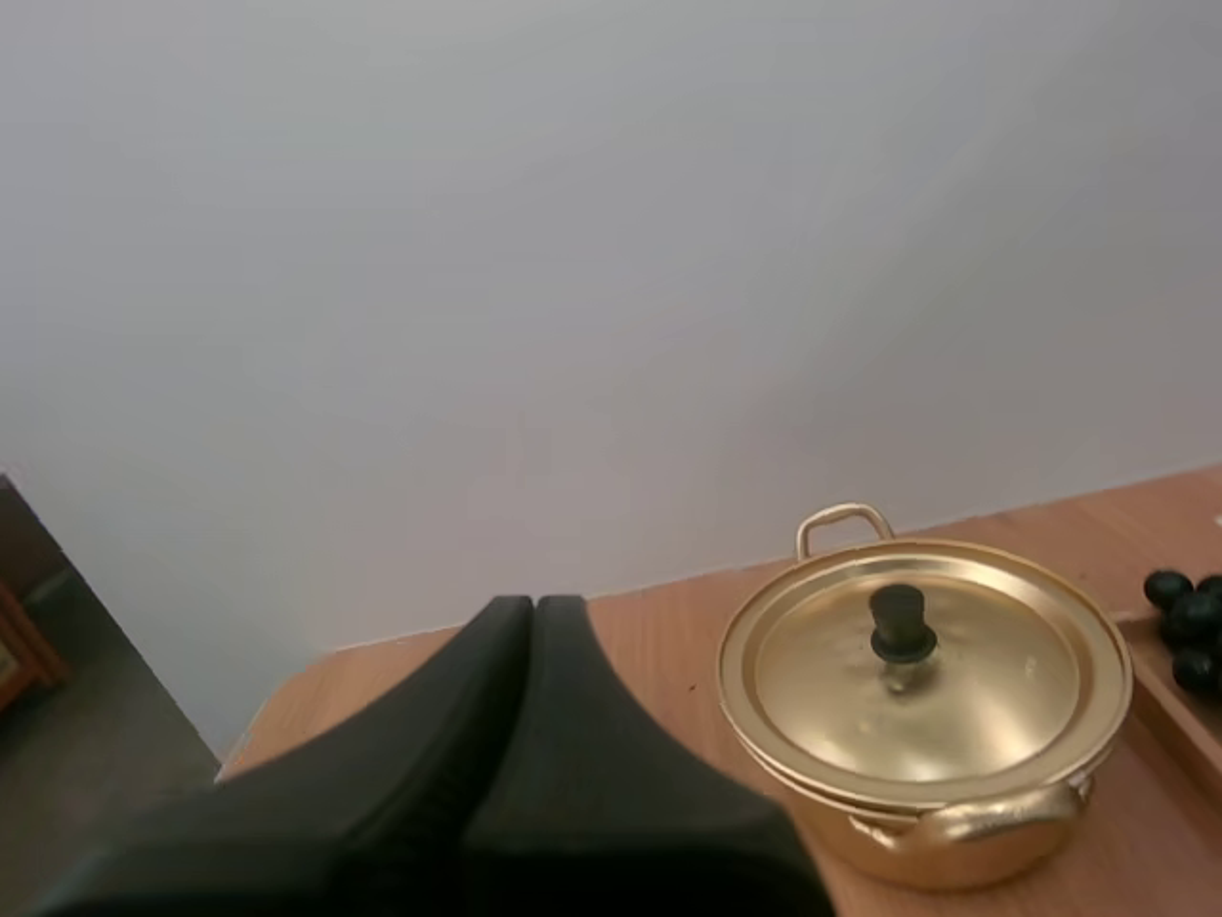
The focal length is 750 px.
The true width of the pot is 16.5 cm.
